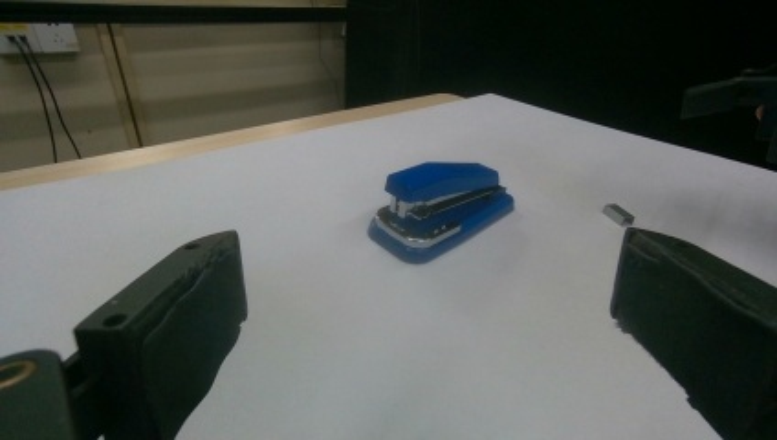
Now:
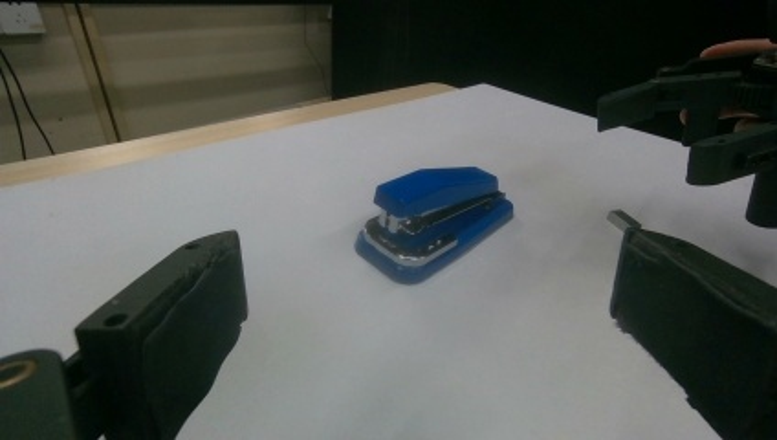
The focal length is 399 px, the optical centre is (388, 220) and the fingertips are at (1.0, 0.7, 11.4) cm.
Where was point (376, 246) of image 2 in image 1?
[387, 231]
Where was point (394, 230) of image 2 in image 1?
[403, 215]
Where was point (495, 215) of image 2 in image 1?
[497, 206]
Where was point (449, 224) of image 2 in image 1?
[454, 212]
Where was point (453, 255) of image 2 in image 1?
[458, 240]
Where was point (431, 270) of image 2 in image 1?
[437, 253]
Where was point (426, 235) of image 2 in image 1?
[432, 221]
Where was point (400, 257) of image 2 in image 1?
[408, 239]
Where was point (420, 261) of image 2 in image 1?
[427, 242]
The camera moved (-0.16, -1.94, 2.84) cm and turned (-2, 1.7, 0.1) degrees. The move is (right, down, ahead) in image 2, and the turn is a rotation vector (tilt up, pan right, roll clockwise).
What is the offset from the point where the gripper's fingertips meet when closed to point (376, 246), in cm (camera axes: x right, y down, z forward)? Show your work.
In image 1: (387, 231)
Lens distortion: small
Corrected for the turn = (387, 231) rotated by (2, -1.7, -0.1) degrees = (375, 217)
Shift in y = 217 - 246 = -29 px
Pixels from centre = 217 - 220 = -3 px
Depth = (focal length · move down - pixels from centre · move ahead) / shift = (399 · (-1.94) - (-3) · 2.84) / (-29) = (-774.06 - (-8.52)) / (-29) = -765.54 / (-29) = 26.4 cm
Right of the camera = (x - centre x) · depth / focal length = (376 - 388) · 26.4 / 399 = -0.8 cm
Down from the camera = (y - centre y) · depth / focal length = (246 - 220) · 26.4 / 399 = 1.7 cm
From the fingertips = (right, down, depth) - fingertips = (-0.8, 1.7, 26.4) - (1.0, 0.7, 11.4) = (-1.8, 1.0, 15.0) cm
Between the fingers? no
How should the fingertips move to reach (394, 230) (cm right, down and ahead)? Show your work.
In image 1: (403, 215)
Lens distortion: small
Corrected for the turn = (403, 215) rotated by (2, -1.7, -0.1) degrees = (391, 201)
Shift in y = 201 - 230 = -29 px
Pixels from centre = 201 - 220 = -19 px
Depth = (focal length · move down - pixels from centre · move ahead) / shift = (399 · (-1.94) - (-19) · 2.84) / (-29) = (-774.06 - (-53.96)) / (-29) = -720.1 / (-29) = 24.8 cm
Right of the camera = (x - centre x) · depth / focal length = (394 - 388) · 24.8 / 399 = 0.4 cm
Down from the camera = (y - centre y) · depth / focal length = (230 - 220) · 24.8 / 399 = 0.6 cm
From the fingertips = (right, down, depth) - fingertips = (0.4, 0.6, 24.8) - (1.0, 0.7, 11.4) = (-0.6, -0.1, 13.4) cm
Between the fingers? no
